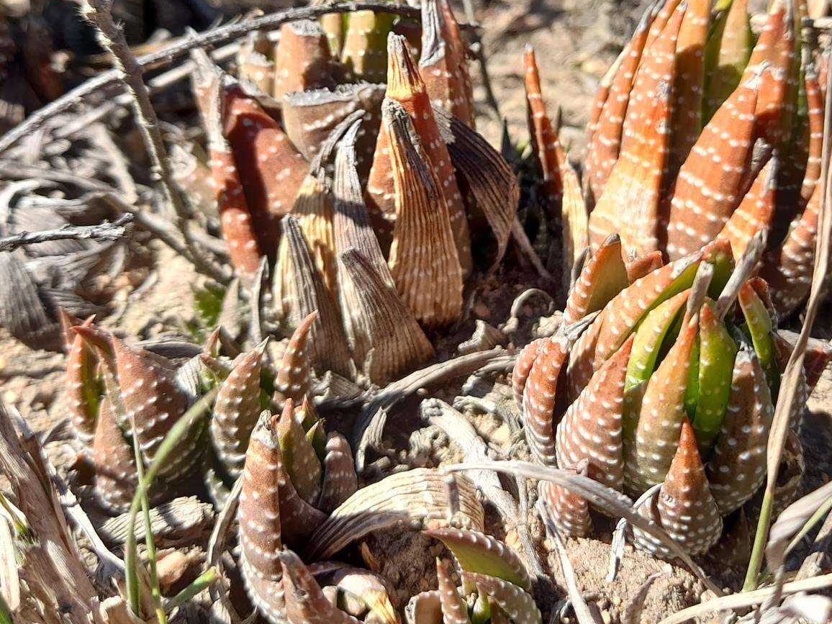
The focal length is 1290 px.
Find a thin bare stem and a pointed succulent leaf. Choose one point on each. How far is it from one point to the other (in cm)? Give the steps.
Thin bare stem: pixel (124, 65), depth ≈ 21.1 cm
Pointed succulent leaf: pixel (642, 152), depth ≈ 22.4 cm
Gap in the image plane ≈ 8.8 cm
Depth gap = 22.4 − 21.1 = 1.3 cm
Distance = √(gap in the image plane² + depth gap²) = √(8.8² + 1.3²) = 8.9 cm
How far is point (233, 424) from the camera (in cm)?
21.0
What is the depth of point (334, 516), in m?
0.21
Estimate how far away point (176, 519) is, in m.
0.21
